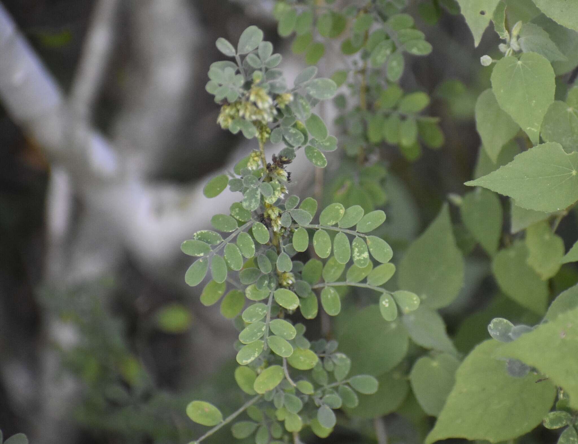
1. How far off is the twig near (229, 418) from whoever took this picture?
~23.0cm.
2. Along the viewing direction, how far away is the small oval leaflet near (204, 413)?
~23.6cm.
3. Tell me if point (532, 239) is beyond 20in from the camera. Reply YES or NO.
NO.
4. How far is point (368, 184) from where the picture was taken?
~30.6cm.
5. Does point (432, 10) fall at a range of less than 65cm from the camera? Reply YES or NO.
YES.
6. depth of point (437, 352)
~27.1cm.
